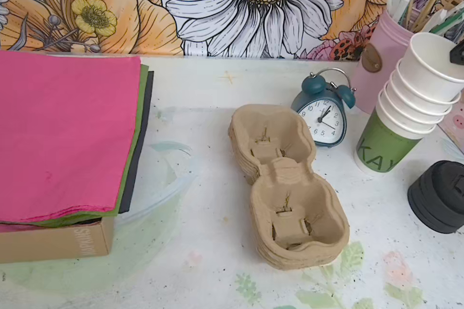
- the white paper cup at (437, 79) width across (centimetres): 8.2
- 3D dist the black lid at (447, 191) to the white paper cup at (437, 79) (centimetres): 15.8
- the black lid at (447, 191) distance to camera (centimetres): 45.8
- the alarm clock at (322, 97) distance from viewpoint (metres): 0.466
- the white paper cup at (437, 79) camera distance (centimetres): 38.3
